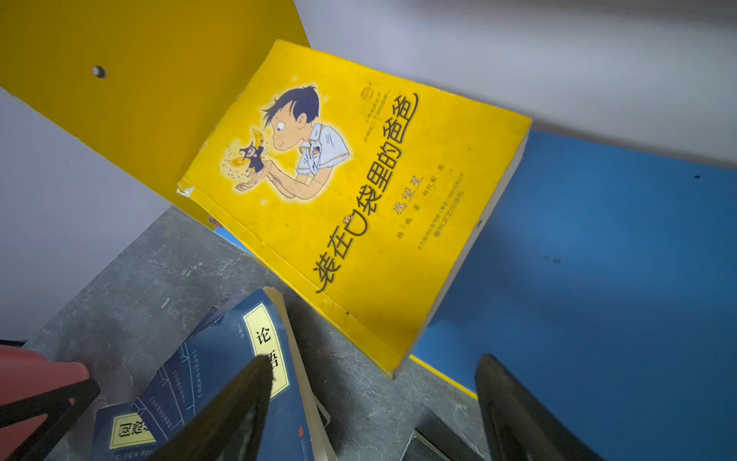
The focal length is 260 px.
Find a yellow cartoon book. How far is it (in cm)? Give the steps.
Pixel: (351, 168)
Edge pixels: (286, 282), (406, 80)
Apparent size = sqrt((406 - 286)^2 + (282 - 80)^2) = 235 px
Physical size: about 13.8 cm
Depth = focal length * physical size / apparent size = 260 * 13.8 / 235 = 15.3 cm
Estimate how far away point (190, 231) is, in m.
0.445
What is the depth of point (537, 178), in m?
0.203
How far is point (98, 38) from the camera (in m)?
0.145
